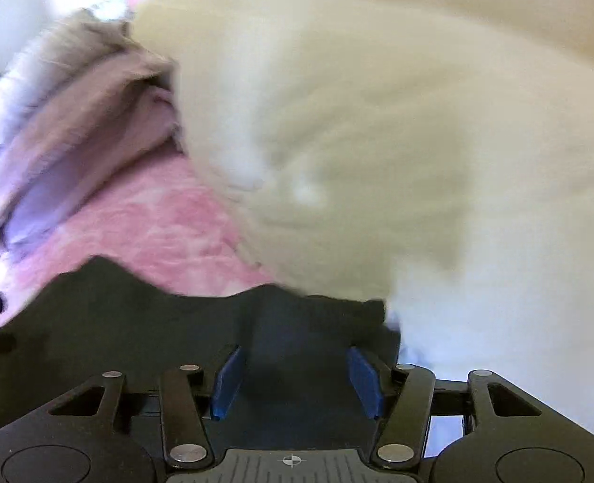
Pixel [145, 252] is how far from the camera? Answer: Roughly 490 mm.
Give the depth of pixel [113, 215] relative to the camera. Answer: Roughly 575 mm.
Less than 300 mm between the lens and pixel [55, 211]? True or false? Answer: False.
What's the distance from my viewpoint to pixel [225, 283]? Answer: Roughly 419 mm.
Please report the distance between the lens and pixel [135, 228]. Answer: Roughly 536 mm.
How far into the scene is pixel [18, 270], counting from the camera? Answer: Roughly 537 mm.
